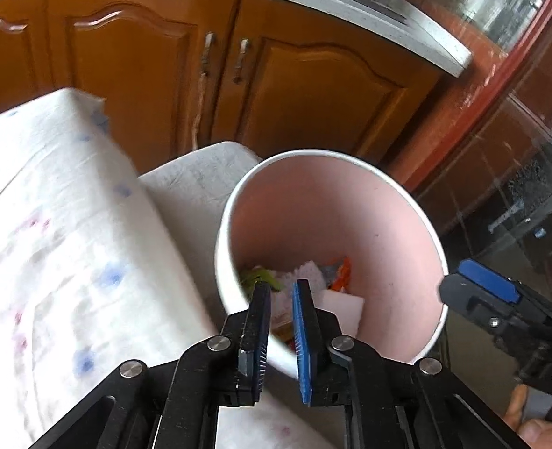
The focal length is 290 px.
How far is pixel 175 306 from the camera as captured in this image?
0.170m

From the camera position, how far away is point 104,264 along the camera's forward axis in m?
0.164

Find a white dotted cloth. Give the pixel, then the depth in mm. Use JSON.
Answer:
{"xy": [34, 260], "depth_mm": 147}

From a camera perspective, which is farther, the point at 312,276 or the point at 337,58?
the point at 337,58

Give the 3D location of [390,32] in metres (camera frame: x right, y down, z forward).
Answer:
(0.210, -0.349, 0.410)

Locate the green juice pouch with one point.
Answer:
(261, 276)

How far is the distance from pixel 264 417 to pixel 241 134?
63.6 cm

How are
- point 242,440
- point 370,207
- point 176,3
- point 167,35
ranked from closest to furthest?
point 242,440 → point 370,207 → point 176,3 → point 167,35

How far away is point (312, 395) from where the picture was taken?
0.069m

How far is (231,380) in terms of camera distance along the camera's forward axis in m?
0.071

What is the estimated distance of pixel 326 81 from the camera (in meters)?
0.542

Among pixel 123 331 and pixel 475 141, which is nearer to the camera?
pixel 123 331

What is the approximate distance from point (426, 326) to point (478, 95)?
1.644 ft

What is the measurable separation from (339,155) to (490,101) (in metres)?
0.420

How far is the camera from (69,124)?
0.212 meters

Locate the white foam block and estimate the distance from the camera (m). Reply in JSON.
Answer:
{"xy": [345, 308], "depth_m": 0.306}

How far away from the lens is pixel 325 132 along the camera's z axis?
2.173 feet

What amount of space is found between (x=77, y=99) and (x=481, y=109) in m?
0.661

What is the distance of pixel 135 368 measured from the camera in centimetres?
6.6

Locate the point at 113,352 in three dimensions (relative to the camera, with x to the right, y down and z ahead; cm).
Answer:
(-9.7, 7.7, 14.0)

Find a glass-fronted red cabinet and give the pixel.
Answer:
[548,119]
